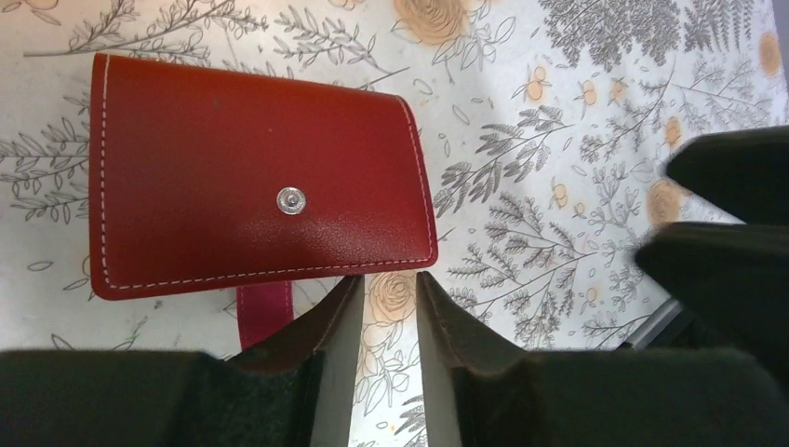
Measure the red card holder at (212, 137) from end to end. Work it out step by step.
True size ≈ 10.2 cm
Edge pixels: (89, 176), (425, 176)
Apparent size = 425 - 89 = 336 px
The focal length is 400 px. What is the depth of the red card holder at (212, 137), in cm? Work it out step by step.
Distance from the camera = focal length × true size / apparent size = 400 × 10.2 / 336 = 12.1 cm
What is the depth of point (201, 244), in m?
0.11
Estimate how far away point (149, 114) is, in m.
0.11
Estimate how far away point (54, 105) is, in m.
0.13
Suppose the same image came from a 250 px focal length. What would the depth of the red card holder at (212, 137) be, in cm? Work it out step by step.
Distance from the camera = focal length × true size / apparent size = 250 × 10.2 / 336 = 7.6 cm
